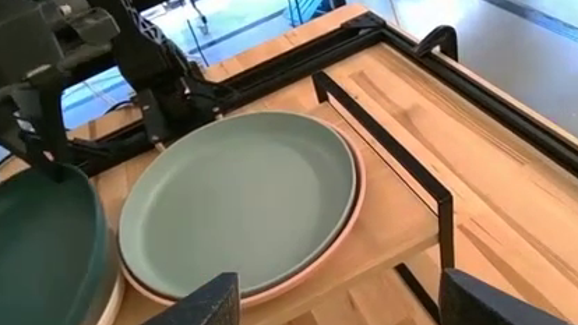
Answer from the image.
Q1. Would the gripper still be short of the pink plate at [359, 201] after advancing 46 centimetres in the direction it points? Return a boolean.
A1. False

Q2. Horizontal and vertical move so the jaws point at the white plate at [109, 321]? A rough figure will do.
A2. Left by 14 centimetres and down by 13 centimetres.

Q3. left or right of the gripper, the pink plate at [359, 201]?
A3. Right.

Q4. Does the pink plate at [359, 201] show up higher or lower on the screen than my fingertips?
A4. Higher.

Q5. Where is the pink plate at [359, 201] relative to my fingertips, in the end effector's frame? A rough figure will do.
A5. Right by 3 centimetres, down by 5 centimetres and forward by 20 centimetres.

